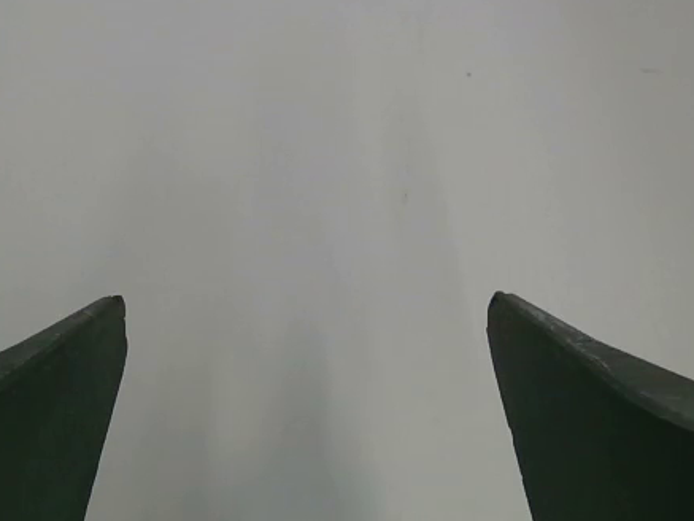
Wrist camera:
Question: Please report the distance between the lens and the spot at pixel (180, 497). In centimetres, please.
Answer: Roughly 22.1 centimetres from the viewpoint.

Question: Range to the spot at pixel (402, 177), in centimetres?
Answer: Its depth is about 31.4 centimetres.

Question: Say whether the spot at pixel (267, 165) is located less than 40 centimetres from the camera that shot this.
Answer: yep

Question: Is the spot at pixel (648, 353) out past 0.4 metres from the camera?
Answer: nope

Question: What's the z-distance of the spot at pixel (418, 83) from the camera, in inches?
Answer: The depth is 14.0 inches.

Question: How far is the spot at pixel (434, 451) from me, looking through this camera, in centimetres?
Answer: Around 23.4 centimetres.

